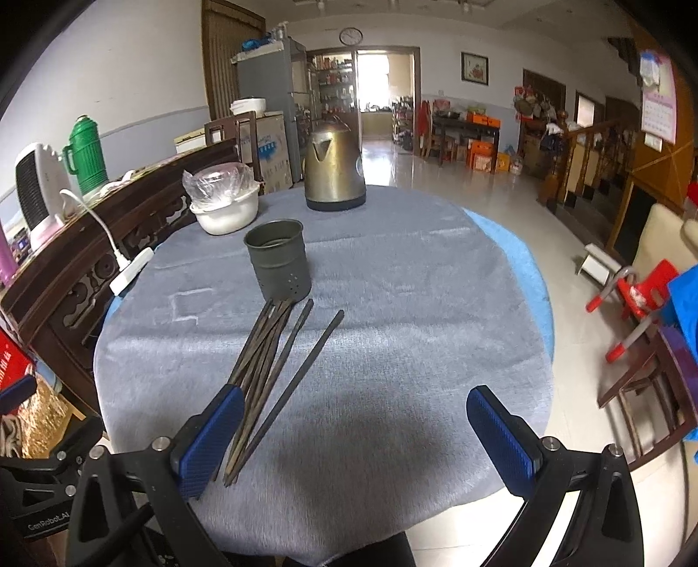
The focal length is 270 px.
Between pixel column 489, row 413 and the holder at column 279, row 261, which is further from where the shot was taken?
A: the holder at column 279, row 261
B: pixel column 489, row 413
A
How much farther than pixel column 302, row 490 is pixel column 482, row 112 from the camera?
A: 144.5 cm
B: 73.4 cm
C: 284.3 cm
D: 559.3 cm
C
How far away from the viewer does the chopsticks at column 279, row 370 sit?
A: 28.9 cm
B: 50.3 cm
A
Report the depth value at pixel column 320, row 102.
A: 329.6 cm
B: 644.1 cm
C: 1258.9 cm
A
Could you estimate how far pixel column 353, row 459 is from the camera?
A: 21.8 cm
B: 5.6 cm
C: 13.9 cm
D: 8.8 cm
A
